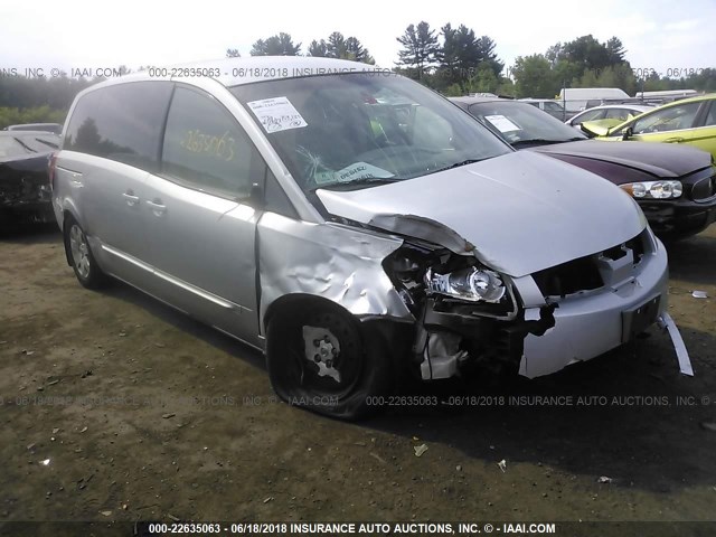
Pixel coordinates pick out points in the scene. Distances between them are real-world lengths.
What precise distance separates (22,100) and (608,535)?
117 feet

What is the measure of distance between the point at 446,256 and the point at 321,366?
884 millimetres

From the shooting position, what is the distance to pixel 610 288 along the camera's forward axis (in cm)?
295

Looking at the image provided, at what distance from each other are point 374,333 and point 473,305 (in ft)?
1.51

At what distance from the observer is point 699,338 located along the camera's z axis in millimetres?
3885

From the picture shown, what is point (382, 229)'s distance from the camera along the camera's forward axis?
114 inches

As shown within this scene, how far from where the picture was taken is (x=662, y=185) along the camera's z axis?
4.96 meters

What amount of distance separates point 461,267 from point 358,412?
89cm

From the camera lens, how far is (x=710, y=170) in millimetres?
5250

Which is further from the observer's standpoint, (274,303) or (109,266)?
(109,266)

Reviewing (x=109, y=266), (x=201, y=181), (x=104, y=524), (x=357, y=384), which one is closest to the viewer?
(x=104, y=524)

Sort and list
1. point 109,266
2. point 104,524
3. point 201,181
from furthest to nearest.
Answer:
point 109,266 > point 201,181 > point 104,524

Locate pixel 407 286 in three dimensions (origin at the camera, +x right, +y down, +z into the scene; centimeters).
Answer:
(22, 8, 280)

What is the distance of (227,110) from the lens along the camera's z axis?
3.48 metres

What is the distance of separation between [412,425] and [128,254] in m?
2.45

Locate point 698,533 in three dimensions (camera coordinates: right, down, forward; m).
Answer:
(1.25, 0.97, 2.32)

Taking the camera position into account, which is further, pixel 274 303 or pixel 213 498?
pixel 274 303

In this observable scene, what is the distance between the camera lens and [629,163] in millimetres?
5133

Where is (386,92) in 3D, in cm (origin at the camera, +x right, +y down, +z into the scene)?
(18, -111, 400)

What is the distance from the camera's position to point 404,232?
2828mm

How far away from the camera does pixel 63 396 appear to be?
12.0 ft

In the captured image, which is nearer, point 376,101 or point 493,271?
point 493,271

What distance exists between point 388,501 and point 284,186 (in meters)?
1.57
